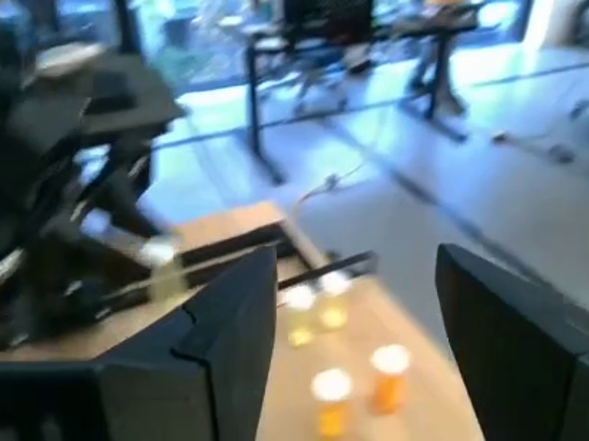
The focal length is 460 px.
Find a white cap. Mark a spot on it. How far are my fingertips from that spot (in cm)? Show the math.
Where the fingertips would meet: at (365, 262), depth ≈ 10.9 cm
White cap: at (331, 385), depth ≈ 36.6 cm
Forward = object depth - fingertip depth = 36.6 - 10.9 = 25.7 cm
Right of the fingertips ≈ -0.1 cm
Down from the fingertips ≈ 14.2 cm
Total distance = sqrt(forward^2 + right^2 + down^2) = sqrt(25.7^2 + (-0.1)^2 + 14.2^2) = 29.4 cm
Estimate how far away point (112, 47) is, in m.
1.348
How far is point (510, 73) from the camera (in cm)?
443.3
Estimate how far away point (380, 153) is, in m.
2.986
